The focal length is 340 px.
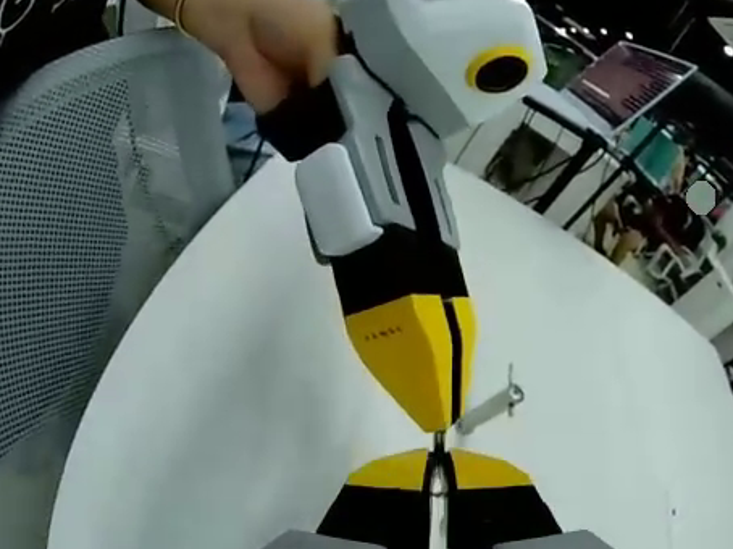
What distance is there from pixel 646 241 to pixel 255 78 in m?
2.47

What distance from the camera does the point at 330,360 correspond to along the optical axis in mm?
233

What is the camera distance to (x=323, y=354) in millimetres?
235

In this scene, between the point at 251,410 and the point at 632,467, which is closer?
the point at 251,410

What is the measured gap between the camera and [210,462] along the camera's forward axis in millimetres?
161

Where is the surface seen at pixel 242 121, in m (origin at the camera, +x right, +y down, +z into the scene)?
(-0.342, -0.407, 0.812)

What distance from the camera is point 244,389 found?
19.8 cm

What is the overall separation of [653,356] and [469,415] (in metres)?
0.43

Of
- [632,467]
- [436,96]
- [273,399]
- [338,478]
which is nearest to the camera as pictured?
[436,96]

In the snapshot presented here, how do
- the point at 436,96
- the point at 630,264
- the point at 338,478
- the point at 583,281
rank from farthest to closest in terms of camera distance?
the point at 630,264, the point at 583,281, the point at 338,478, the point at 436,96

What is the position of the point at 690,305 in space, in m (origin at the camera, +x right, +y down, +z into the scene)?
(3.076, 0.240, 2.182)

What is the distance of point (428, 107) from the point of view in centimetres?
13.1

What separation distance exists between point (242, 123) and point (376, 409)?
840 millimetres

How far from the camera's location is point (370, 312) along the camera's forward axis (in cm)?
10.0

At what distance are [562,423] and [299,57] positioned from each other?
34.0 centimetres

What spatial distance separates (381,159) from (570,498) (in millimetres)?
297

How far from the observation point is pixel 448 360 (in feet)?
0.33

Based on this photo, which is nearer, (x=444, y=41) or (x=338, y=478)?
(x=444, y=41)

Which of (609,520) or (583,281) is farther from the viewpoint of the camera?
(583,281)

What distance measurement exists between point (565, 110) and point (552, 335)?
0.39 metres

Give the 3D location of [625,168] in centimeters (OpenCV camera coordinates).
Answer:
(126.8, -57.3, 130.2)

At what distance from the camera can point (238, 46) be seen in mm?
125

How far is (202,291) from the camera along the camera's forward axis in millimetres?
232
